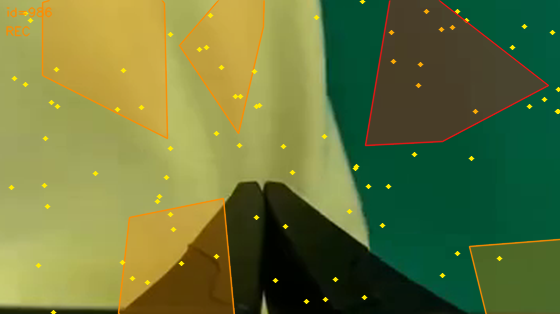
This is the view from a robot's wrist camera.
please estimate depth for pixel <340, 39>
142 mm

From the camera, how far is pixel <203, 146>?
147 mm

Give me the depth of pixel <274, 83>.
143 mm

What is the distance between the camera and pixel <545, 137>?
153 mm

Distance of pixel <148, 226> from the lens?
153 mm

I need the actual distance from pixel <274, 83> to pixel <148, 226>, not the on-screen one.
57 mm

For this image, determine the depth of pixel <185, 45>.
138 mm

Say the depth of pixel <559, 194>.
157 mm

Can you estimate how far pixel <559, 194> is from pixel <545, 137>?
17 mm

